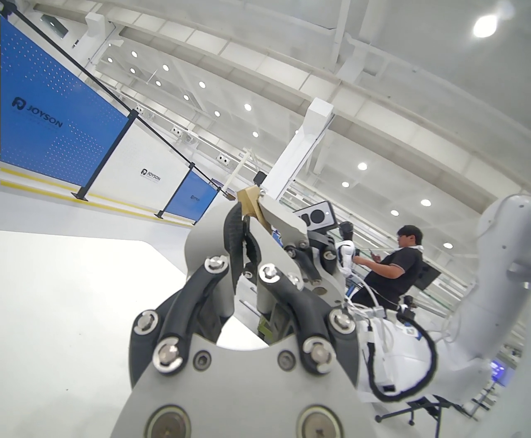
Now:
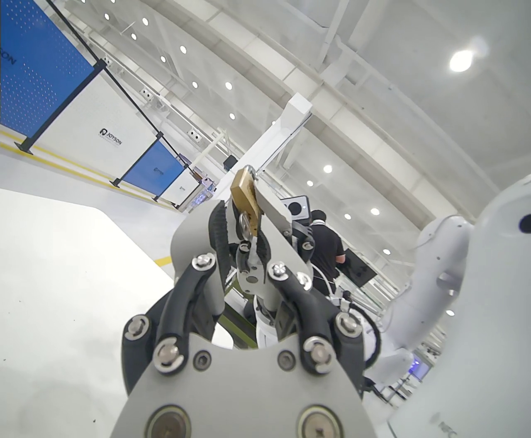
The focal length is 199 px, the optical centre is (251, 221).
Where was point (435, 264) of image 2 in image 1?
[501, 254]
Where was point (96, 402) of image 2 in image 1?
hidden
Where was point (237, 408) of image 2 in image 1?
on the gripper
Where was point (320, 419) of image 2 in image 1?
on the gripper
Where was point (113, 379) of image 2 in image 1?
hidden
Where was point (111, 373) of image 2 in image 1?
hidden
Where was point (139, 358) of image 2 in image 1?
on the gripper
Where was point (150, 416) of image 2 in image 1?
on the gripper
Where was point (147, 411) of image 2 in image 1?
on the gripper
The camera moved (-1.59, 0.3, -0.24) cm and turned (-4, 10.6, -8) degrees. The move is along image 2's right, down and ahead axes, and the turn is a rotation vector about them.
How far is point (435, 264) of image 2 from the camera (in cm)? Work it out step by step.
Match in image 1: (501, 254)
Lens distortion: too large to triangulate
Depth by eye ≈ 42.0 cm
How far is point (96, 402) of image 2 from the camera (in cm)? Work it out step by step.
Match in image 1: hidden, so can't triangulate
Depth by eye ≈ 21.1 cm
